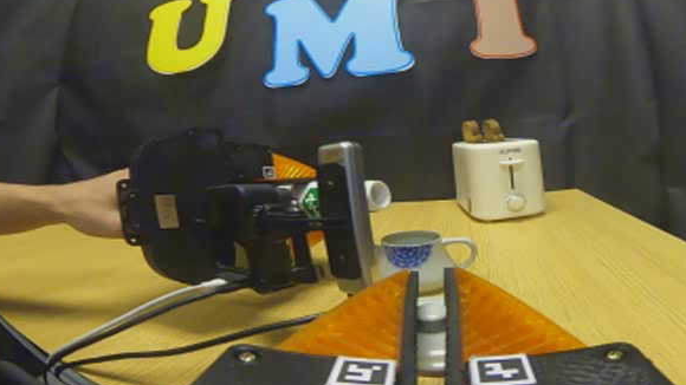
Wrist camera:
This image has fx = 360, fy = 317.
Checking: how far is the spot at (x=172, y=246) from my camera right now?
Maybe 21.4 cm.
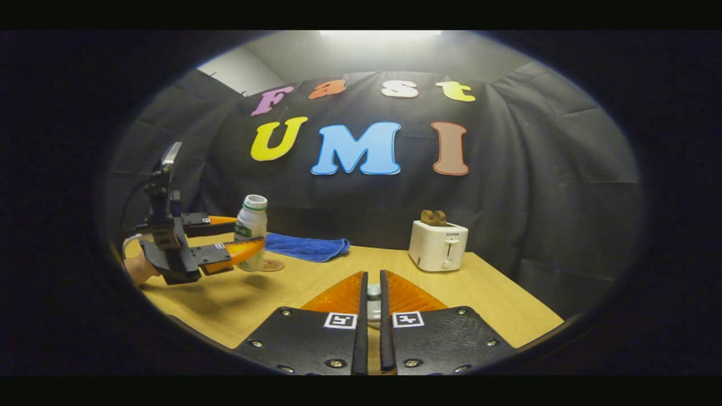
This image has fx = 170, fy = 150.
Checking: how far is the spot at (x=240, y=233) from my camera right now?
Maybe 23.0 cm.
